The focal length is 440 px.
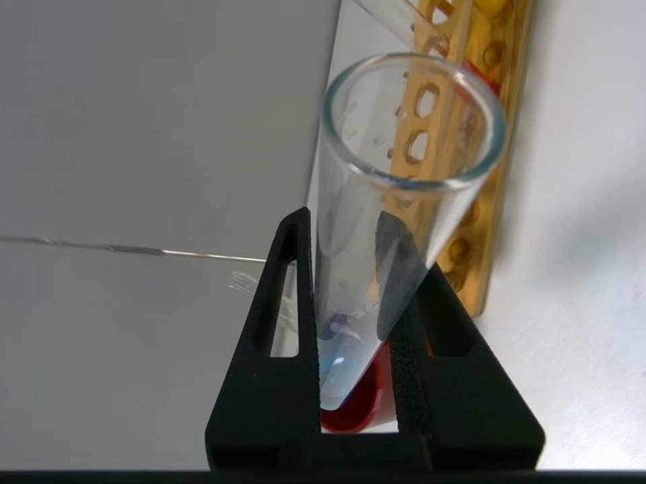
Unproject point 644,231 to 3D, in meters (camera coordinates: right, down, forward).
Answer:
(0.183, -0.006, 0.252)

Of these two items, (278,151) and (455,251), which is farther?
(278,151)

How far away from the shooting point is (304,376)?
0.08 meters

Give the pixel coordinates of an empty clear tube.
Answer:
(407, 135)

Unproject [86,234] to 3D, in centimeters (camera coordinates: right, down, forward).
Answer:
(-18.8, -0.6, 33.6)

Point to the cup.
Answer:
[363, 404]

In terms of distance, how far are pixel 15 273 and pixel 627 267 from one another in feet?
1.33

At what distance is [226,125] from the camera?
1.329 ft

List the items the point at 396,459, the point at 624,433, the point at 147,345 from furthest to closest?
the point at 147,345 → the point at 624,433 → the point at 396,459

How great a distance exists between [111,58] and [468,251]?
1.011ft

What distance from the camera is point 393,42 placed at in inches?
16.05

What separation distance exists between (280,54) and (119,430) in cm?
38.7

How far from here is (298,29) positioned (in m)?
0.45

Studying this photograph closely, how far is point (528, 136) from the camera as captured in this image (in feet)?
1.00

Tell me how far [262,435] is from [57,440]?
14.60 inches

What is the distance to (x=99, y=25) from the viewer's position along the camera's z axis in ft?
1.05

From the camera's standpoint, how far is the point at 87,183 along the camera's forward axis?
0.33 m

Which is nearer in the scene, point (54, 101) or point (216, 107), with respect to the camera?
point (54, 101)

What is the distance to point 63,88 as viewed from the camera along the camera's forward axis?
310 mm
